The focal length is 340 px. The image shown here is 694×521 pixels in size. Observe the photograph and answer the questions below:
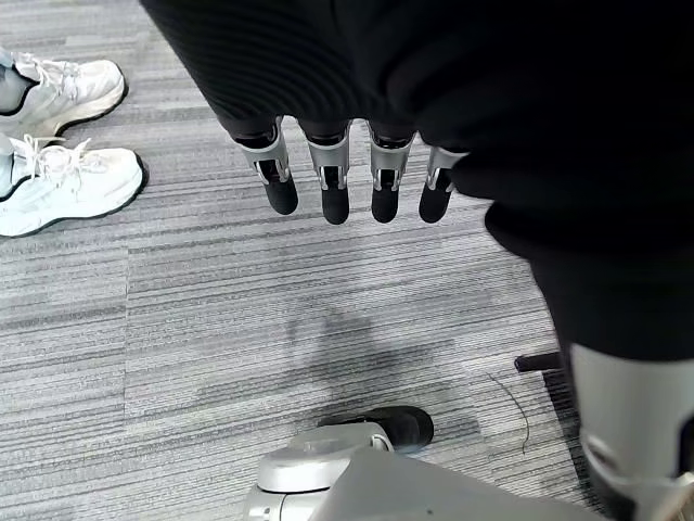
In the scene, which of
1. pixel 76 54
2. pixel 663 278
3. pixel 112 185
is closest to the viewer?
pixel 663 278

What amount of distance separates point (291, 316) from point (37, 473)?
38.1 centimetres

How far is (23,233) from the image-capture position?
0.524 m

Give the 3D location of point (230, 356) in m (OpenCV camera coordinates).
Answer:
(-0.183, 0.113, 0.502)

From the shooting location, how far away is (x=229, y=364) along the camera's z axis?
19.63 inches

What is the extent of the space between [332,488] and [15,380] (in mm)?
525

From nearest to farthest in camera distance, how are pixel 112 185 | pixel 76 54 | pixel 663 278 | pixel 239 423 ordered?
pixel 663 278, pixel 239 423, pixel 112 185, pixel 76 54

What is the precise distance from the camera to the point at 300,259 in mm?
558

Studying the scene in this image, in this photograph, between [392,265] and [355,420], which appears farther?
[392,265]

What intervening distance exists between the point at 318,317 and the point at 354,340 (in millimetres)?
66

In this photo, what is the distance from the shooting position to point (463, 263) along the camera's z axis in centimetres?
58.3

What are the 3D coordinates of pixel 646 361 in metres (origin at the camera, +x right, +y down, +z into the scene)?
(0.058, 0.016, 0.067)

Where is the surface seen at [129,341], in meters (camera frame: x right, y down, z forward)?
(-0.327, 0.089, 0.495)

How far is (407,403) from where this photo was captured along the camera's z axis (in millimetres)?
502

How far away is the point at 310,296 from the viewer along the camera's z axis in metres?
0.540

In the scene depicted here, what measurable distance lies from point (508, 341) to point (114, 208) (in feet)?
2.189

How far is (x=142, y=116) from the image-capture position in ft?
2.016

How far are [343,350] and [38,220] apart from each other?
51.7 cm

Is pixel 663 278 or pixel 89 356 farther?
pixel 89 356

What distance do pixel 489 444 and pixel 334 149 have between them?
19.57 inches

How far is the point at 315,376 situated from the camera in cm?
50.4

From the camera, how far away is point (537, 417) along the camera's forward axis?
0.509m

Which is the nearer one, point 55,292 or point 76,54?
point 55,292
